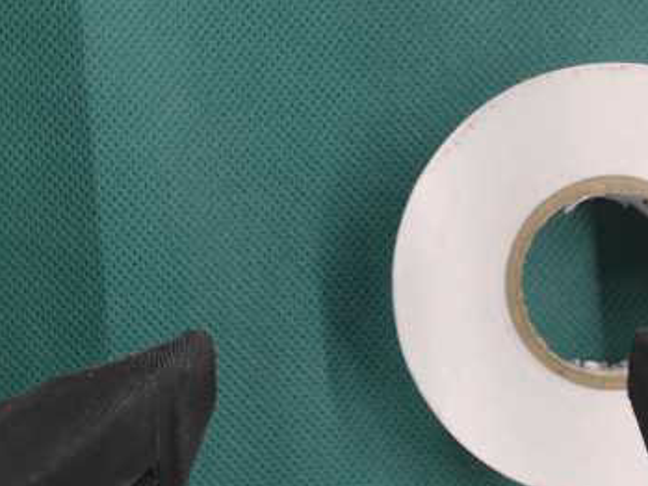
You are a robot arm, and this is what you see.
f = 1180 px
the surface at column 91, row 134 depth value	222 millimeters
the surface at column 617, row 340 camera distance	218 millimeters
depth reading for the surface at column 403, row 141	221 millimeters
